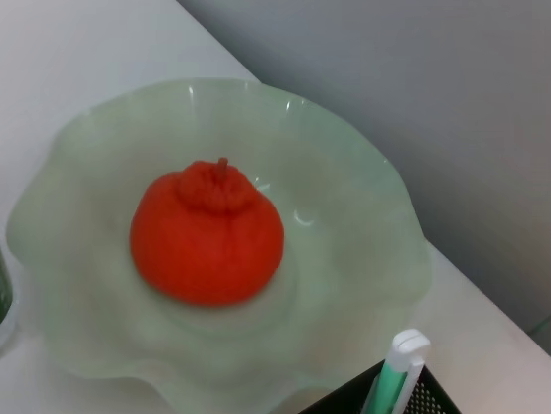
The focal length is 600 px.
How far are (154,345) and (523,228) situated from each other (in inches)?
9.60

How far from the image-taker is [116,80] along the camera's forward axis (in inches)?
17.43

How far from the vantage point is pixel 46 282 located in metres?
0.291

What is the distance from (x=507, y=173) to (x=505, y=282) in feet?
0.317

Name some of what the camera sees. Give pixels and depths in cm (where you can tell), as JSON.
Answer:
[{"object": "black mesh pen holder", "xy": [428, 413]}, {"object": "orange", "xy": [207, 234], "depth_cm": 31.8}, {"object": "pale-green fruit plate", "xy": [357, 195], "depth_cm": 37.3}]

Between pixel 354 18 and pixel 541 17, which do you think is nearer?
pixel 541 17

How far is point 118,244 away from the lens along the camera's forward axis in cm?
35.4

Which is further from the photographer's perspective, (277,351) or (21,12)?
(21,12)

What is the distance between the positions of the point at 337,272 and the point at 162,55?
22.5 centimetres

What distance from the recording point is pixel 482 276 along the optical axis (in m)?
0.444

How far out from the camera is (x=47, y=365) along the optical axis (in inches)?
12.37

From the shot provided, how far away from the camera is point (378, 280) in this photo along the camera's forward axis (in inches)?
13.55

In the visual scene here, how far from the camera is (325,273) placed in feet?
1.217

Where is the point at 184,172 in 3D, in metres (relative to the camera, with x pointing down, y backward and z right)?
(-0.019, -0.321, -0.049)

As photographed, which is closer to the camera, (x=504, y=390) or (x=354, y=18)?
(x=504, y=390)

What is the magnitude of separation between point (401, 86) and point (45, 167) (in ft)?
0.739

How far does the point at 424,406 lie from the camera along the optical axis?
234mm

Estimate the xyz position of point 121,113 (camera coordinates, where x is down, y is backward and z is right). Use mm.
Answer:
(-55, -355, -90)
